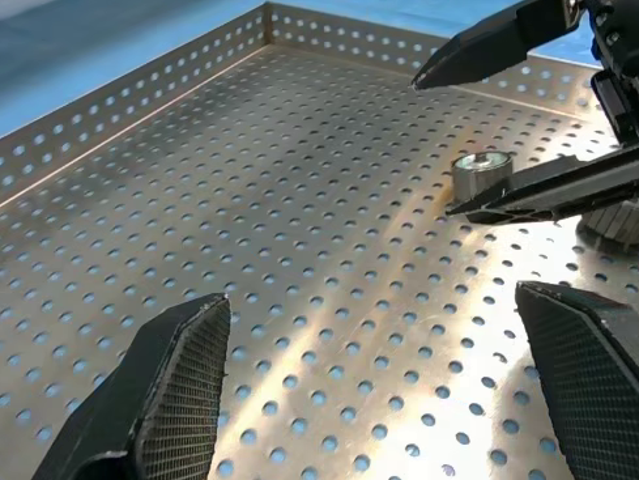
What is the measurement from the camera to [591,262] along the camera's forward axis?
0.269 m

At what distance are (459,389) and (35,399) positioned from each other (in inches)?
7.20

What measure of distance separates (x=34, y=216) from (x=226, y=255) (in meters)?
0.129

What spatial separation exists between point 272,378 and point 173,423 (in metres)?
0.155

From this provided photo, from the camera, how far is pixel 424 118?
1.262ft

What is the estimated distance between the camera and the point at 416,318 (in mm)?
247

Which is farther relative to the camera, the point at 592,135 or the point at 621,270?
the point at 592,135

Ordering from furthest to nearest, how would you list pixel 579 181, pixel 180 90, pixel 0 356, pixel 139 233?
pixel 180 90, pixel 139 233, pixel 0 356, pixel 579 181

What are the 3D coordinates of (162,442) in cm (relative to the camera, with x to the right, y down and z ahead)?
(-2.1, 2.7, 6.8)

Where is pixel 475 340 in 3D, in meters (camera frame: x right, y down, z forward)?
(0.072, 0.047, 0.237)

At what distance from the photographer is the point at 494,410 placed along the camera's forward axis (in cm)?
21.2

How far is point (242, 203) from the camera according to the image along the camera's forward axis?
314 millimetres

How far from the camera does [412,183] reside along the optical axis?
0.323m

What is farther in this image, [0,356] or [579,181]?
[0,356]

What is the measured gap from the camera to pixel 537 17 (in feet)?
0.733

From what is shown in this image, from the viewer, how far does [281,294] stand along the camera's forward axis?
25.9 cm

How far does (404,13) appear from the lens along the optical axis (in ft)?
1.707

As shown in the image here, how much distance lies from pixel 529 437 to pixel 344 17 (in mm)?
361

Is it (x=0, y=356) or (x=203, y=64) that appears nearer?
(x=0, y=356)

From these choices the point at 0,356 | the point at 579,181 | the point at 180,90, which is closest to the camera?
the point at 579,181

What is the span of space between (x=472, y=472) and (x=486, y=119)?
0.860 ft

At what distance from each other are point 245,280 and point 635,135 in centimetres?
18.6

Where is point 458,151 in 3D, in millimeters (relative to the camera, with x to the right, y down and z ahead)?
(94, -60, 348)
